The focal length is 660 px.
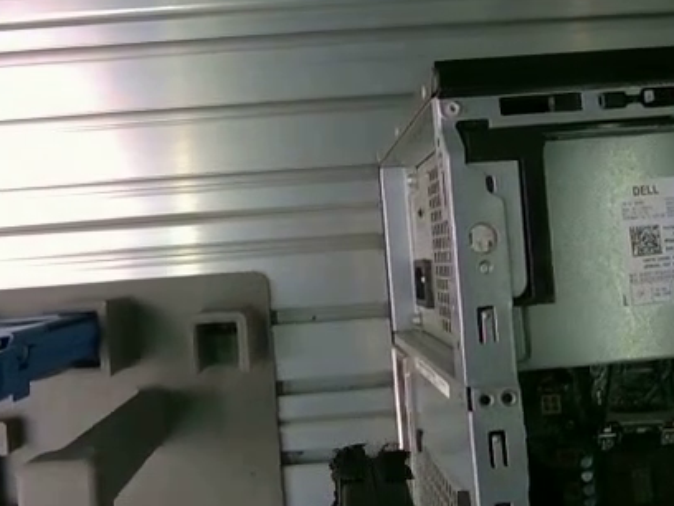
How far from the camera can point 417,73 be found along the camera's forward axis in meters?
0.375

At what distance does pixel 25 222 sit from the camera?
36.6 centimetres

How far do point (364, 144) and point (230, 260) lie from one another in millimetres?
101

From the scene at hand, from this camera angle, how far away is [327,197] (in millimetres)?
372

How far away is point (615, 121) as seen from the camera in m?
0.212

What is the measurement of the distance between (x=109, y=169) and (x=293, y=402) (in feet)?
0.550

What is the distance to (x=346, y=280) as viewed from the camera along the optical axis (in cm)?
37.1

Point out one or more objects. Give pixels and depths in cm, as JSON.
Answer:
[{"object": "grey fixture plate", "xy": [179, 493], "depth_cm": 35.9}]

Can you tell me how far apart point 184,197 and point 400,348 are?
0.482ft

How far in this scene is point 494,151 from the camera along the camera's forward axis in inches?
8.06

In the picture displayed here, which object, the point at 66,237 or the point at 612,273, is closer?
the point at 612,273

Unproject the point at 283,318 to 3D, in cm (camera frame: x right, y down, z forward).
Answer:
(-3.0, 3.7, 37.0)

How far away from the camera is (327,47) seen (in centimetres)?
37.3

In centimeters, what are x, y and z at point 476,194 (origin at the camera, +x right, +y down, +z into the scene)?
(4.3, -1.8, 20.2)

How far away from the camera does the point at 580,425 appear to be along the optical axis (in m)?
0.356

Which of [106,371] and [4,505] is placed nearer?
[106,371]

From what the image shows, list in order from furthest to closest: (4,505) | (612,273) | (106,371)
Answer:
(4,505) → (106,371) → (612,273)

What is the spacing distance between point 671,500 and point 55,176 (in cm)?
38.6
